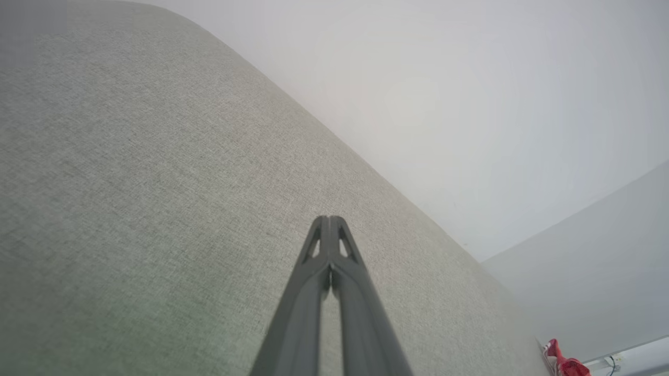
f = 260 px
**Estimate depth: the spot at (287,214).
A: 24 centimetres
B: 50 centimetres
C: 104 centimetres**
A

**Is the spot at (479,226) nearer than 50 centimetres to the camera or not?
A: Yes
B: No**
B

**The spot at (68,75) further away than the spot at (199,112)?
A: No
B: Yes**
A

